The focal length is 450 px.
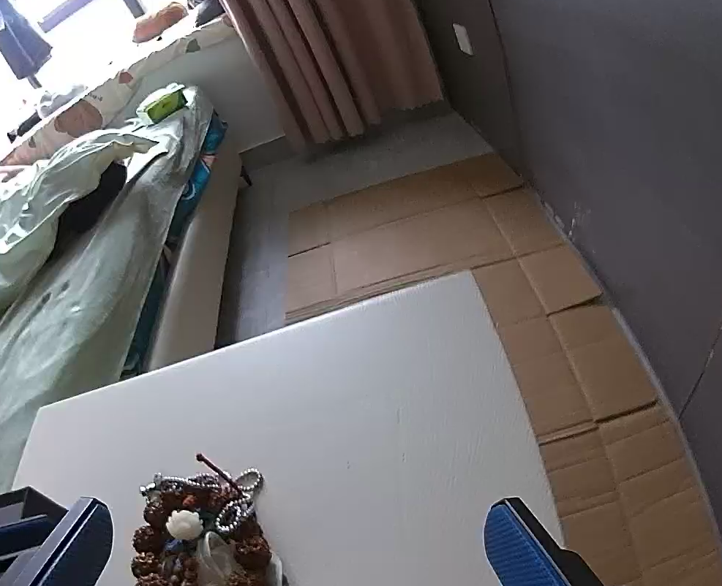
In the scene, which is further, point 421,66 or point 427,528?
point 421,66

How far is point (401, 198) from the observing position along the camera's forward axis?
127.6cm

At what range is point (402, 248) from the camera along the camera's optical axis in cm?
110.7

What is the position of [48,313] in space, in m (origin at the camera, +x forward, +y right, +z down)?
(0.541, -0.448, 0.012)

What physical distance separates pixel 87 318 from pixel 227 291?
68.8 centimetres

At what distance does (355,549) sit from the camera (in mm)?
200

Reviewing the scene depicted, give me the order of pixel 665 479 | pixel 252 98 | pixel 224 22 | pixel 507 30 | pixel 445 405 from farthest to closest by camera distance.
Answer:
pixel 252 98 > pixel 224 22 > pixel 507 30 > pixel 665 479 > pixel 445 405

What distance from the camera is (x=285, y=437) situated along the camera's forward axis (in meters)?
0.266

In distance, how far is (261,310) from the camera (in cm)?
109.7

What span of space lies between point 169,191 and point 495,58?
83.0cm

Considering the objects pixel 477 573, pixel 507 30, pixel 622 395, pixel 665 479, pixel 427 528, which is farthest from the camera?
pixel 507 30

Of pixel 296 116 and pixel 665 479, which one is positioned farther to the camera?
pixel 296 116

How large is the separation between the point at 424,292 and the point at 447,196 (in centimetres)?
96.0

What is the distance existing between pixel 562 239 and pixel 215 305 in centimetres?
79.9

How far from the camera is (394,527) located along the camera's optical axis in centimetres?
20.3

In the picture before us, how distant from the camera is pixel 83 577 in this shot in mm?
68

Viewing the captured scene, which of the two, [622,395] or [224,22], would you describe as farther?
[224,22]

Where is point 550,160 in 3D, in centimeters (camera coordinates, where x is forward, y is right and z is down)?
(91.3, 42.3, -30.6)

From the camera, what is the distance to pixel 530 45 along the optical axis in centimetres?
75.5

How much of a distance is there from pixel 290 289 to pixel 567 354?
0.675m

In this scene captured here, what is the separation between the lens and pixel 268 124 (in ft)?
5.430

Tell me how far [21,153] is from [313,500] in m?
2.045

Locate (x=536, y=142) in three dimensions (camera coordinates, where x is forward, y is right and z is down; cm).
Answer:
(95.8, 41.2, -36.2)
